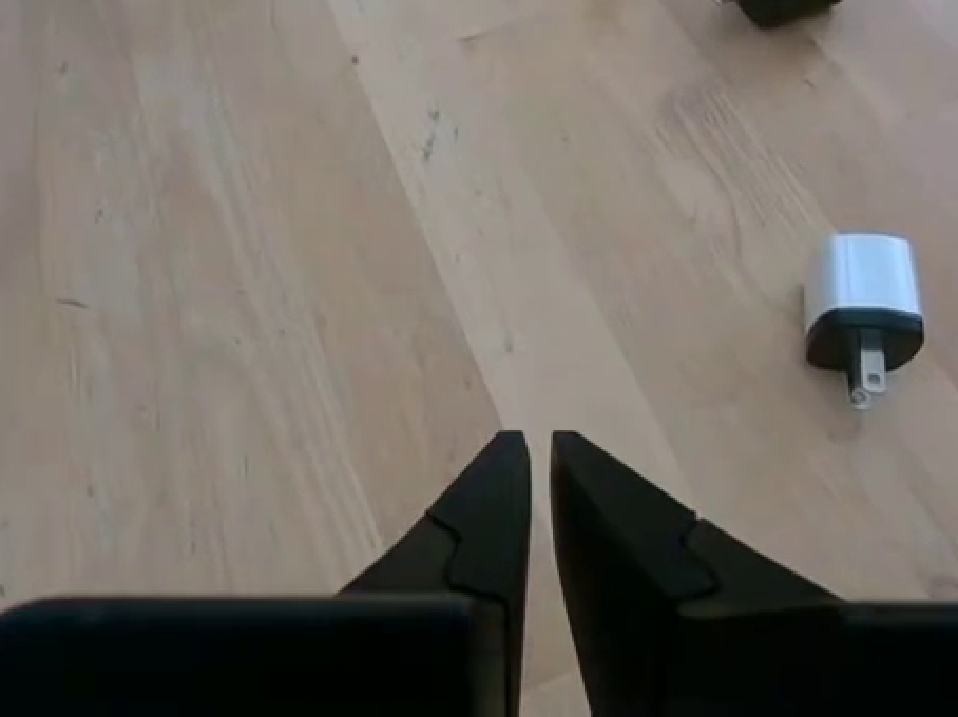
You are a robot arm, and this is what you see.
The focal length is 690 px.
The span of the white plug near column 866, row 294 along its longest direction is 5.3 cm.
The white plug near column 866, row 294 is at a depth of 20.2 cm.
